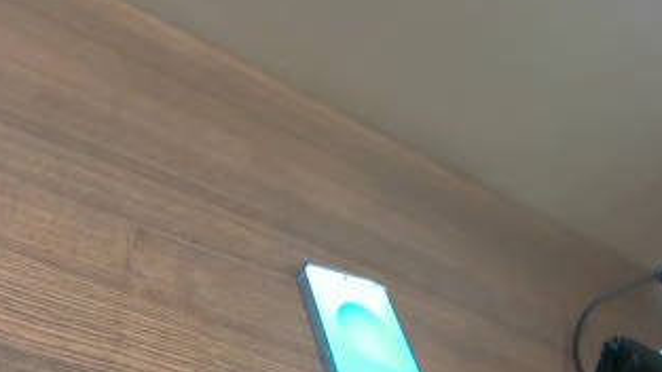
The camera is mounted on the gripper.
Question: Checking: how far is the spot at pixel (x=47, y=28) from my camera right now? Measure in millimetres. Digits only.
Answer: 460

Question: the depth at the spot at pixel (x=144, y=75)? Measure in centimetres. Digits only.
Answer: 49.6

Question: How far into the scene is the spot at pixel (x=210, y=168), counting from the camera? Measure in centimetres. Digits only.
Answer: 45.8

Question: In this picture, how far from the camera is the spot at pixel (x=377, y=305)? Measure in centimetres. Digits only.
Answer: 44.9

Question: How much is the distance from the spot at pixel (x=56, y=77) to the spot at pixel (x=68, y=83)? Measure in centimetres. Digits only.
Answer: 0.9

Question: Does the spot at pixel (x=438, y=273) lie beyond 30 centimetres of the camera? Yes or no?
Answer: Yes.

